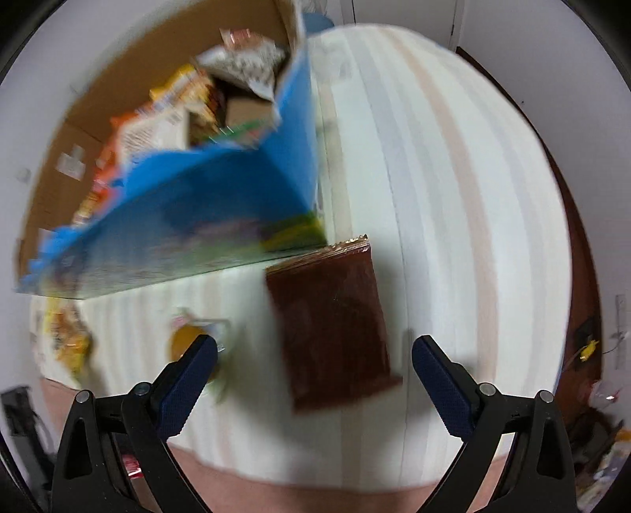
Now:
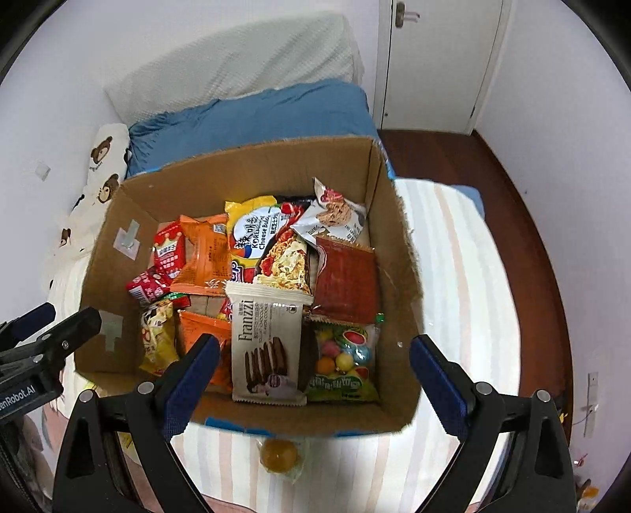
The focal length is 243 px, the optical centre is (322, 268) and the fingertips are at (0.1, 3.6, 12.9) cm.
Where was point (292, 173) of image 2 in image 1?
[203, 36]
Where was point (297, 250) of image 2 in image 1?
[201, 85]
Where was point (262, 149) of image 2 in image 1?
[168, 26]
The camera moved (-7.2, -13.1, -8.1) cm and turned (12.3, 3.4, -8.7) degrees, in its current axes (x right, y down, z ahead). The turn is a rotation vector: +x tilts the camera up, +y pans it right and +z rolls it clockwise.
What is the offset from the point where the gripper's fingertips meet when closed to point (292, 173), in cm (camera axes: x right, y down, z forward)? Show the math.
In image 1: (203, 36)
Lens distortion: too large to triangulate
Estimated depth ≈ 27.8 cm
Right of the camera ≈ -3.6 cm
Down from the camera ≈ -11.6 cm
Offset = (right, down, depth) - fingertips = (-3.6, -11.6, 27.8) - (0.1, 3.6, 12.9) = (-3.7, -15.2, 14.9) cm
Is that point where the fingertips would close? no
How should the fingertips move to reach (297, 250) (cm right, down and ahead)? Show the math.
In image 1: (201, 85)
Lens distortion: too large to triangulate
Estimated depth ≈ 26.8 cm
Right of the camera = (x - centre x) · depth / focal length = (297 - 322) · 26.8 / 243 = -2.8 cm
Down from the camera = (y - centre y) · depth / focal length = (250 - 268) · 26.8 / 243 = -2.0 cm
Offset = (right, down, depth) - fingertips = (-2.8, -2.0, 26.8) - (0.1, 3.6, 12.9) = (-2.9, -5.6, 13.9) cm
Is that point where the fingertips would close? no
